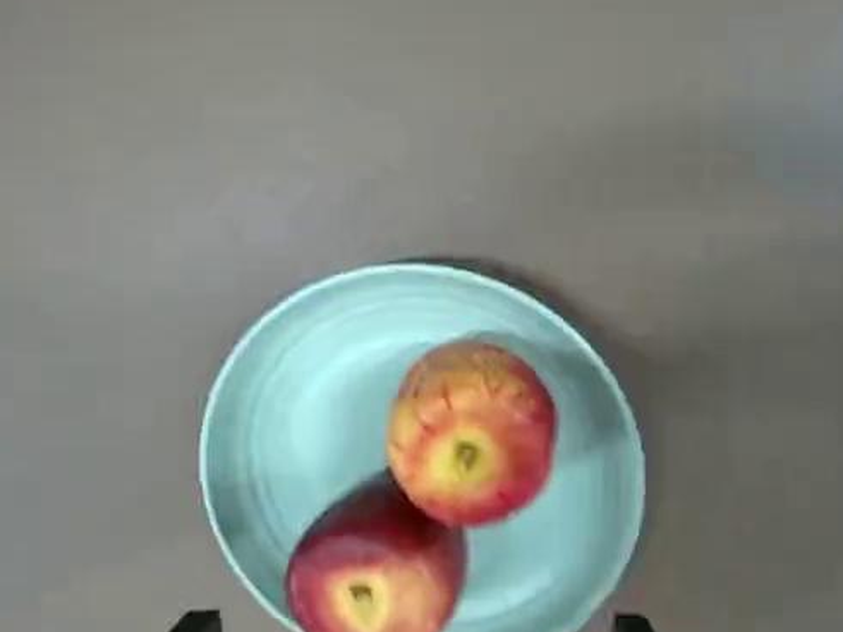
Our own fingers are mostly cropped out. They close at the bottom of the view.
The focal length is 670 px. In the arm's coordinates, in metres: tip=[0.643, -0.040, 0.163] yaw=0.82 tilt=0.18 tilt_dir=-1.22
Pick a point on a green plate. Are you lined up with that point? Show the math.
Green plate: pixel (303, 394)
Going straight down, the gripper lands at: (459, 471)
Offset right in the image: about -0.078 m
Offset up in the image: about 0.012 m
Image right, in the arm's axes = (cos(yaw), sin(yaw)) = (cos(0.82), sin(0.82)) = (0.682, 0.731)
Image up, in the arm's axes = (-sin(yaw), cos(yaw)) = (-0.731, 0.682)
Move = offset right * image right + offset up * image up = -0.078 * (0.682, 0.731) + 0.012 * (-0.731, 0.682) = (-0.062, -0.049) m
Target = tip + move = (0.643, -0.040) + (-0.062, -0.049) = (0.581, -0.089) m
Length of the move = sqrt((-0.062)^2 + (-0.049)^2) = 0.079 m
Lined up (within 0.02 m)? 0.079 >= 0.02, so no
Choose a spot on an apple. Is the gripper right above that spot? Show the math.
Apple: pixel (474, 411)
Going straight down, the gripper lands at: (459, 471)
Offset right in the image: about 0.006 m
Offset up in the image: about 0.022 m
Image right, in the arm's axes = (cos(yaw), sin(yaw)) = (cos(0.82), sin(0.82)) = (0.682, 0.731)
Image up, in the arm's axes = (-sin(yaw), cos(yaw)) = (-0.731, 0.682)
Move = offset right * image right + offset up * image up = 0.006 * (0.682, 0.731) + 0.022 * (-0.731, 0.682) = (-0.012, 0.019) m
Target = tip + move = (0.643, -0.040) + (-0.012, 0.019) = (0.631, -0.021) m
Length of the move = sqrt((-0.012)^2 + 0.019^2) = 0.022 m
Lined up (within 0.02 m)? 0.022 >= 0.02, so no
